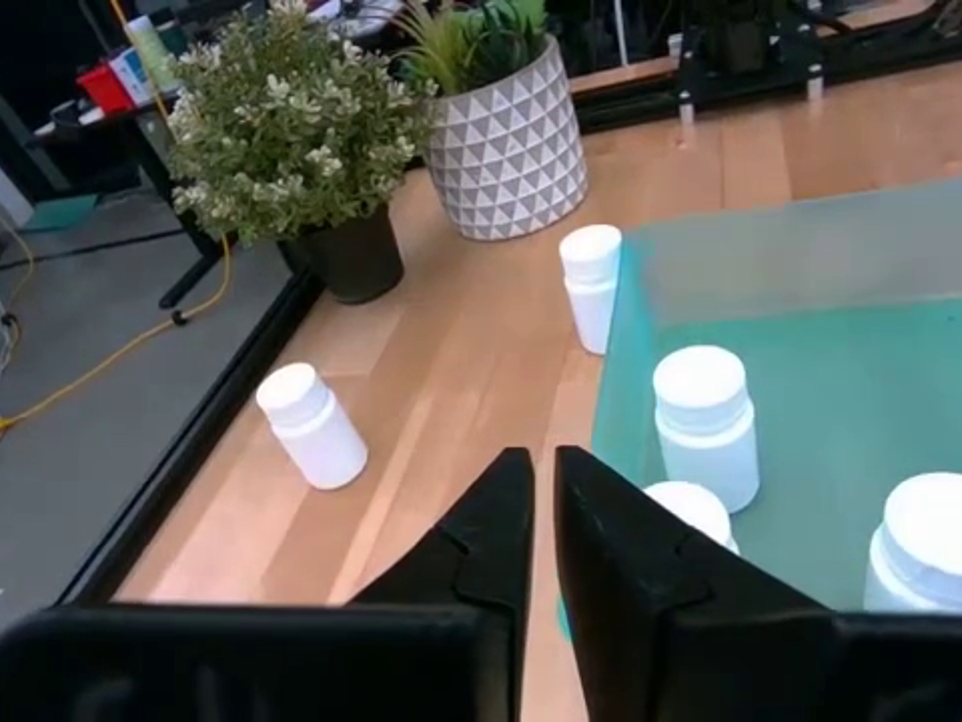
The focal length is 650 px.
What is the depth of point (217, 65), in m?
0.424
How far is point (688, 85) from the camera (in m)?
0.611
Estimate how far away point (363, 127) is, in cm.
45.0
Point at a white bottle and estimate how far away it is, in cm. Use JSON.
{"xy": [313, 430], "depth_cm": 36.5}
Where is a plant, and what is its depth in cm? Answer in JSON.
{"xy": [299, 127], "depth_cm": 42.1}
